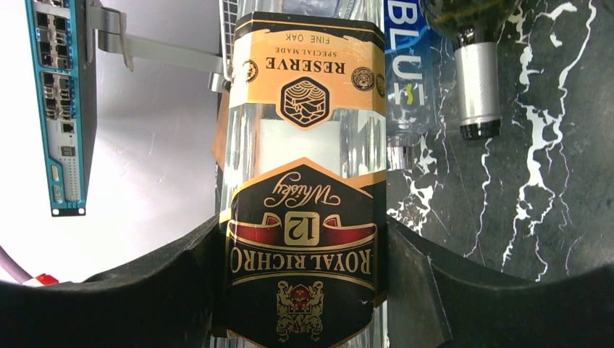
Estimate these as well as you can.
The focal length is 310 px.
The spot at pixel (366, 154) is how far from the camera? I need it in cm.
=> 11.7cm
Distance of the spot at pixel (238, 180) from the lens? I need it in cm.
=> 11.2cm
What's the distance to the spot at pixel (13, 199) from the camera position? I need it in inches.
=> 25.3in
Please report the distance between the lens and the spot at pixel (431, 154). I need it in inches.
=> 12.5in
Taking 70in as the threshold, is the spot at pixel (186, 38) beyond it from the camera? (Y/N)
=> N
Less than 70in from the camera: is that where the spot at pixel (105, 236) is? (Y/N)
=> Y
